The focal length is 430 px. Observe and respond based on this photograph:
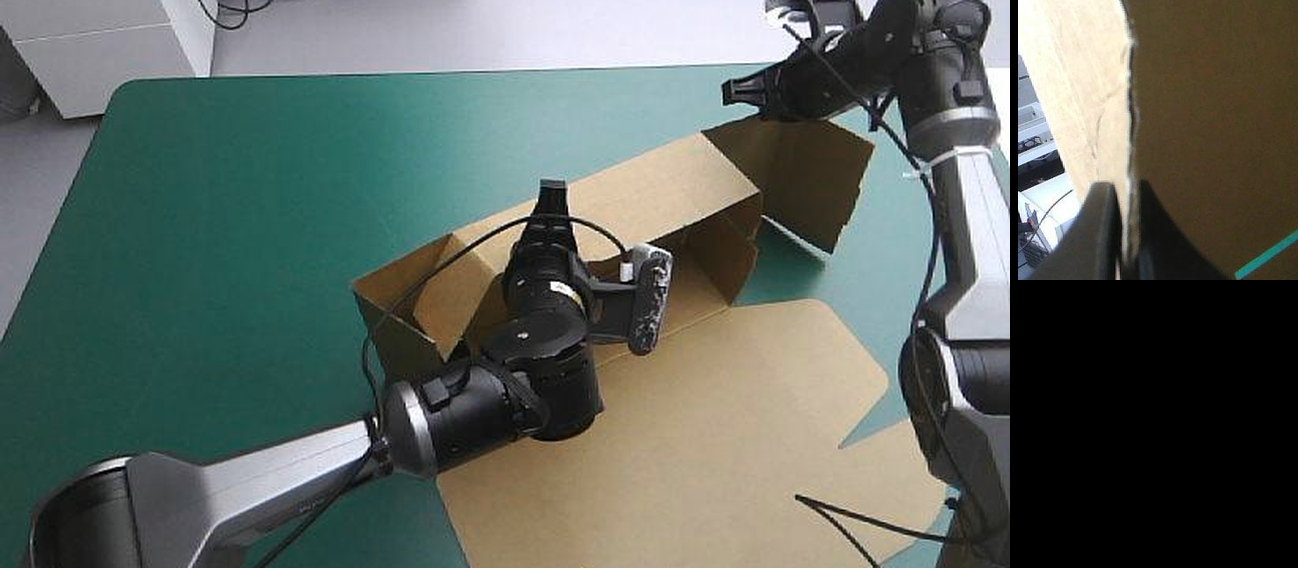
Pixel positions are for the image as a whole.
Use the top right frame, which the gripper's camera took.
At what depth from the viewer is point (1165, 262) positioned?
7.9 cm

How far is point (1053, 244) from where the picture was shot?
5.462 ft

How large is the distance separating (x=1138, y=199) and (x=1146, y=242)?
1.8 cm

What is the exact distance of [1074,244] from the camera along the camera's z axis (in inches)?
3.34

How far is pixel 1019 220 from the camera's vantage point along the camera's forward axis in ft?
6.900

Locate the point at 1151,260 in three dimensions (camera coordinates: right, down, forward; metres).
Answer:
(-0.001, 0.021, 0.080)

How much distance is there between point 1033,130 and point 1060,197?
42.3cm

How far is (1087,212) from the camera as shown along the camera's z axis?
0.320ft

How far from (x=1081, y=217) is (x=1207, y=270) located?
0.030m

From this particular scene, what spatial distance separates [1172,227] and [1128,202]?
0.013 meters

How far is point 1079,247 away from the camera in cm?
8.4

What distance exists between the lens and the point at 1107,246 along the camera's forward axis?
86 mm

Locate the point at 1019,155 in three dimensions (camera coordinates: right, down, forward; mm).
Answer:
(-665, 78, 2056)

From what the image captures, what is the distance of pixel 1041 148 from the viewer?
212.3 centimetres

